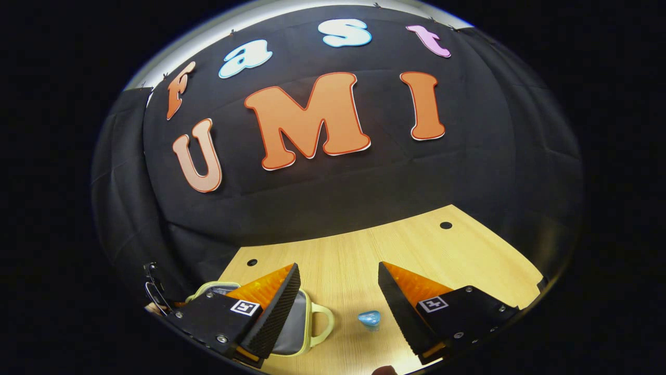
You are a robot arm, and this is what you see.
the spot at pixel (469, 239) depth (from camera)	0.436 m.
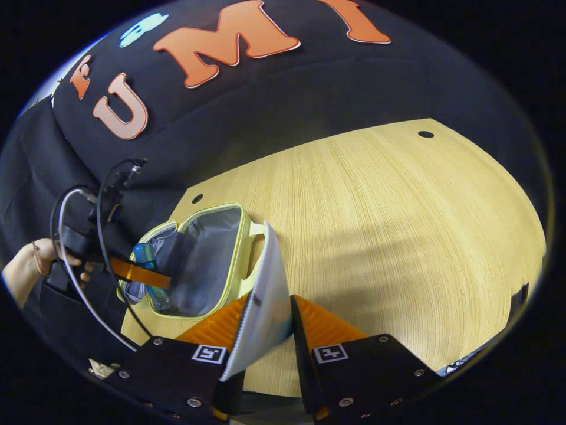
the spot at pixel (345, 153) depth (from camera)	0.516 m.
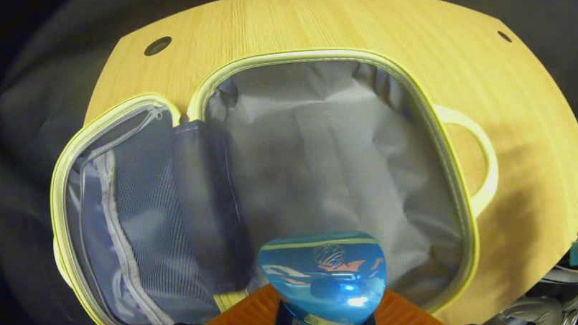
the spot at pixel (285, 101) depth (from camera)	0.262 m.
